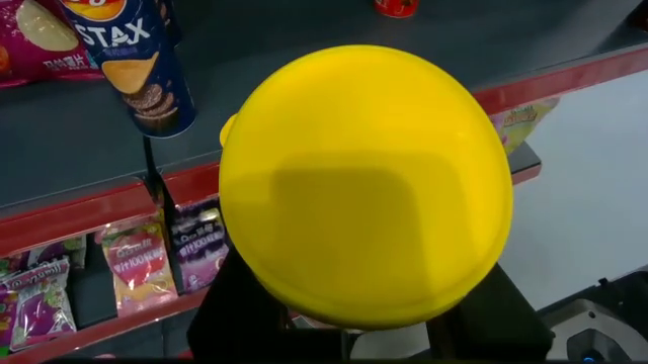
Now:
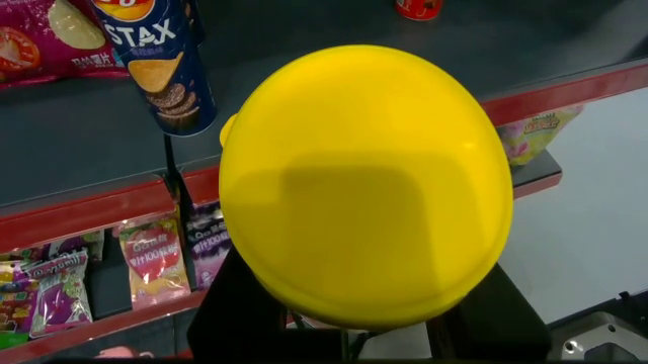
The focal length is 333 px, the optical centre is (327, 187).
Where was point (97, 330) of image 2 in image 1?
[82, 339]
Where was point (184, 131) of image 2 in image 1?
[163, 133]
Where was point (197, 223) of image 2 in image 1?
[183, 227]
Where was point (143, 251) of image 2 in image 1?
[127, 256]
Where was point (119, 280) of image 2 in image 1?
[103, 287]
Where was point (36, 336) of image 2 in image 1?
[17, 348]
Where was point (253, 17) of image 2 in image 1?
[231, 16]
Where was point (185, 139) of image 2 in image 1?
[165, 140]
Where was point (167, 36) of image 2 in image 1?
[141, 36]
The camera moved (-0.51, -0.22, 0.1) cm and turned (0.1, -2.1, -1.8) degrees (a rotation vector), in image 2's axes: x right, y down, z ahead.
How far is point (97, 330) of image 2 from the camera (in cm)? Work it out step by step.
In image 1: (82, 339)
Lens distortion: small
Corrected for the turn = (82, 339) rotated by (-0.1, 2.1, 1.8) degrees = (96, 328)
Shift in y = 328 - 330 = -2 px, too small to triangulate
Depth ≈ 62.5 cm
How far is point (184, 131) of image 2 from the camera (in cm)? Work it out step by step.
In image 1: (163, 133)
Lens distortion: small
Corrected for the turn = (163, 133) rotated by (-0.1, 2.1, 1.8) degrees = (180, 130)
Shift in x = 180 - 184 = -4 px, too small to triangulate
Depth ≈ 34.1 cm
